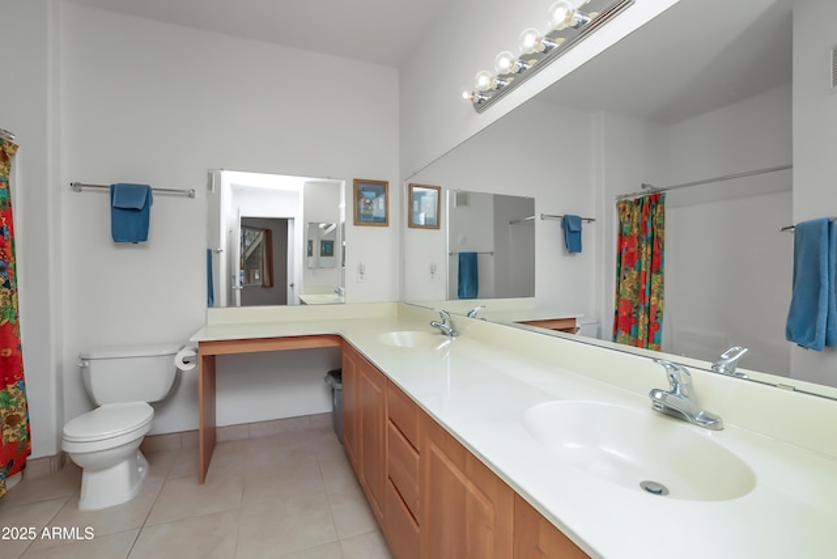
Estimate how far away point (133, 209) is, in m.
2.031
